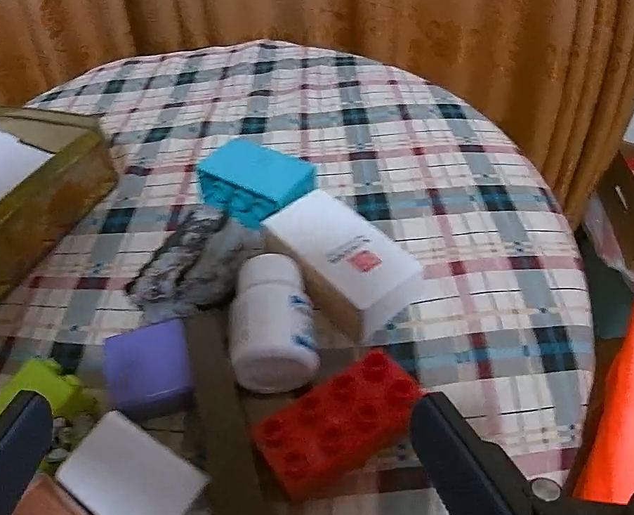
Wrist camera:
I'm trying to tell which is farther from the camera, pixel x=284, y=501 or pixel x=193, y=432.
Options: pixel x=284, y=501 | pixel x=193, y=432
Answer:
pixel x=193, y=432
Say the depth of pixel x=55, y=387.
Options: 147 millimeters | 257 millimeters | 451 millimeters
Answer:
147 millimeters
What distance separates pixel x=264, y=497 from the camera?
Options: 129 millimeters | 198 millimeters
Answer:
129 millimeters
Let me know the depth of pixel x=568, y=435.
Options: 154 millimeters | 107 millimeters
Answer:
154 millimeters
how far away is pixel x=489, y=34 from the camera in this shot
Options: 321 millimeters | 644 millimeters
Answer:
644 millimeters
